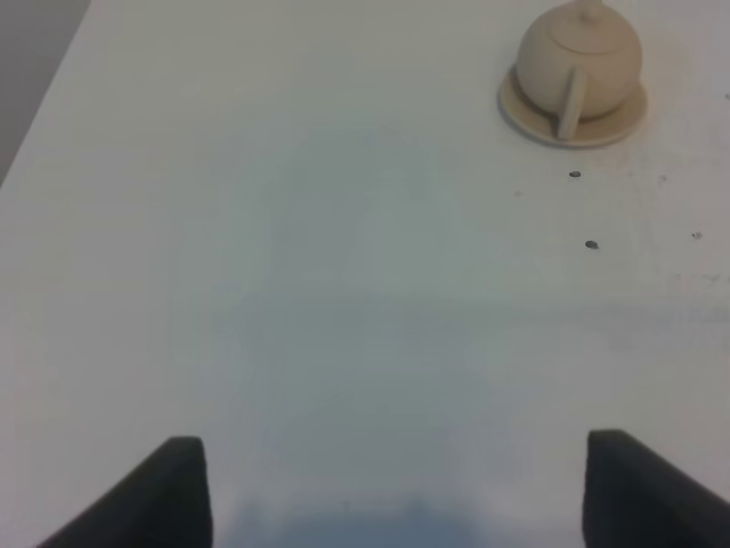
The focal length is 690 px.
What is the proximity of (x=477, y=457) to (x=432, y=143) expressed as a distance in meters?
0.233

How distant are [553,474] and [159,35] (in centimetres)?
44.3

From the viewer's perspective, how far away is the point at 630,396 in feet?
1.240

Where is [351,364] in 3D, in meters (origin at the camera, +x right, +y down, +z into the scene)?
(-0.011, 0.049, 0.389)

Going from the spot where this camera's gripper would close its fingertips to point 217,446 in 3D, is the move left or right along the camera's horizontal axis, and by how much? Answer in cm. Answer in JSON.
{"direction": "left", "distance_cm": 8.3}

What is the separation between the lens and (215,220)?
45.0cm

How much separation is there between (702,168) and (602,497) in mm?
433

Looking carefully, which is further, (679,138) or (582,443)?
(679,138)

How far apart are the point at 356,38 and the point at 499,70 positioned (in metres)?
0.118

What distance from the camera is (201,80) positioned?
1.735 ft

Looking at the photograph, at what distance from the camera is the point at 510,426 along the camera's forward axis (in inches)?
14.46

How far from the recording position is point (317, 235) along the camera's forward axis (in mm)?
443

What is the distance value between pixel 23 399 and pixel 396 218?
241mm

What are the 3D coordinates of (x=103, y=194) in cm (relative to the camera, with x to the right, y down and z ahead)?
(-17.7, -5.5, 46.1)

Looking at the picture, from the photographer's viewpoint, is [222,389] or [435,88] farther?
[435,88]

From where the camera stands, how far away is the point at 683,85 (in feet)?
1.758

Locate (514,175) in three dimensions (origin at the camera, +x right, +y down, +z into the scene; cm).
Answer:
(9.9, -7.1, 47.6)

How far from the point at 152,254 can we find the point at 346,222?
12.3 centimetres

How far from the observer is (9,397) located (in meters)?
0.376

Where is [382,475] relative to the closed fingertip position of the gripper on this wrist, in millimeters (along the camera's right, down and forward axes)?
(2, 70, 228)

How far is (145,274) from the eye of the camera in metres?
0.424

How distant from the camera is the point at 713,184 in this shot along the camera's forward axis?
47.3cm

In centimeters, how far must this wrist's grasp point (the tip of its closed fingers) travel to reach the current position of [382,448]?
24.3

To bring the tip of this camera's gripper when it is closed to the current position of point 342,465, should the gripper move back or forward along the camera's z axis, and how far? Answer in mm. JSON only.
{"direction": "forward", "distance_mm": 231}
